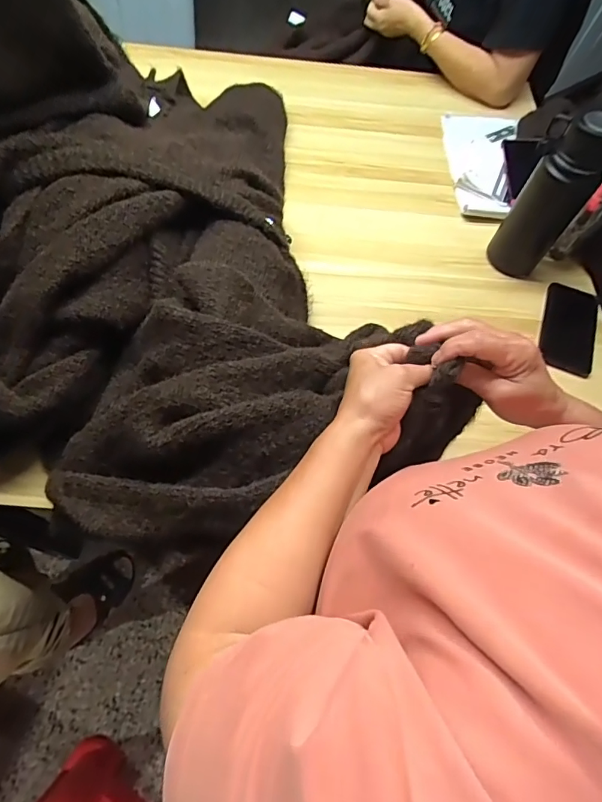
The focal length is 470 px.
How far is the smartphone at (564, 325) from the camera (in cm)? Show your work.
Edges: (576, 289), (562, 371)
True span across the line of sight: about 13.1 cm
Span in pixels = sqrt((576 - 562)^2 + (371 - 289)^2) = 83 px
Distance from the camera = focal length * true span / span in pixels = 470 * 13.1 / 83 = 74.2 cm
